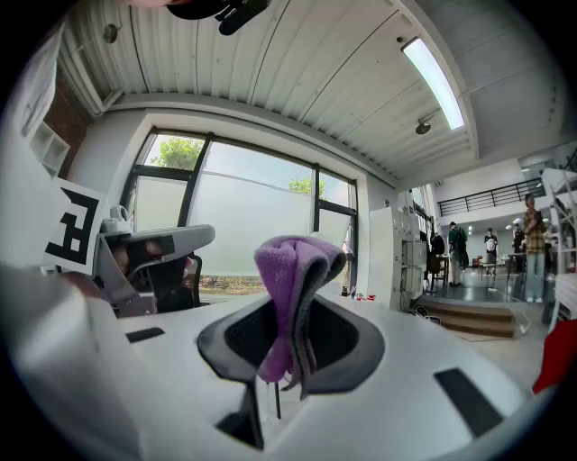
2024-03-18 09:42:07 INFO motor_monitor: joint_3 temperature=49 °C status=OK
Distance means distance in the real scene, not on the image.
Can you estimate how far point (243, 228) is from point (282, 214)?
Approximately 0.6 metres.
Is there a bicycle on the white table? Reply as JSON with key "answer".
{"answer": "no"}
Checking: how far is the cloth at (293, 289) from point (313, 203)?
Approximately 2.0 metres.
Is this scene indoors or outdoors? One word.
Indoors
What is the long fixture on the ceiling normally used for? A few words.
Lighting the room
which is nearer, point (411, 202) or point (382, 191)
Point (382, 191).
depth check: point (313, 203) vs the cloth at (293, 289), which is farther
Point (313, 203).
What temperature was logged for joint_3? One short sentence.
The logged temperature for joint_3 was 49 °C.
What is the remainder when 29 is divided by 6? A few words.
The remainder is 5
